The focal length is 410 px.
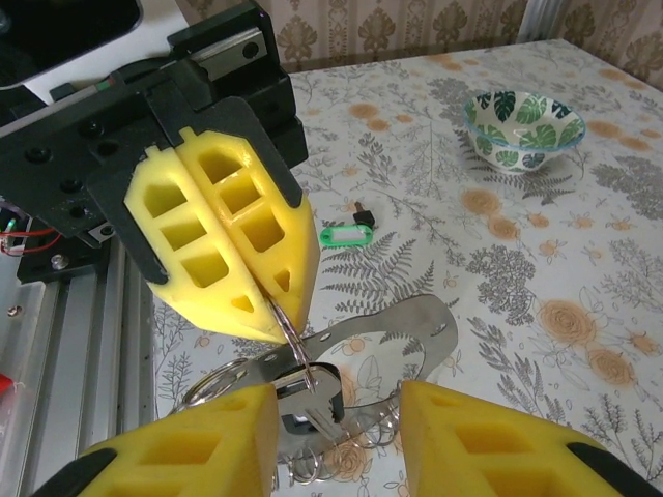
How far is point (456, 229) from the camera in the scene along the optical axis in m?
0.384

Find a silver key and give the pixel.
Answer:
(312, 402)

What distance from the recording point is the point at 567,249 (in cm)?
36.7

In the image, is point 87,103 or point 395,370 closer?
point 87,103

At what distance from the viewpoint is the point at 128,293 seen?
0.338 meters

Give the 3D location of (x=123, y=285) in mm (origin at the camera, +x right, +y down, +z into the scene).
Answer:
(-180, 32, 343)

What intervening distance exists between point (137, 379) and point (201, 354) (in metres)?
0.049

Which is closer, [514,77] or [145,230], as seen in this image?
[145,230]

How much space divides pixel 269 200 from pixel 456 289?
254 millimetres

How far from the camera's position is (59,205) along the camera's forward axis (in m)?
0.131

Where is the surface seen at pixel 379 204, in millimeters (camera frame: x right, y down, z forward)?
(46, -44, 410)

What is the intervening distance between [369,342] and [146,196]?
0.222 m

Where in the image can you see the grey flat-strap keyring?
(427,324)

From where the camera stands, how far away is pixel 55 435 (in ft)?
0.844

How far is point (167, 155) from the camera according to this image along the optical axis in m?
0.114

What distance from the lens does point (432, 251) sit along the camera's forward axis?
0.365 meters

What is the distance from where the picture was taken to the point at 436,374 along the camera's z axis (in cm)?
28.4

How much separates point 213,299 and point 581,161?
0.485m

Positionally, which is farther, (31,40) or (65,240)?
(65,240)
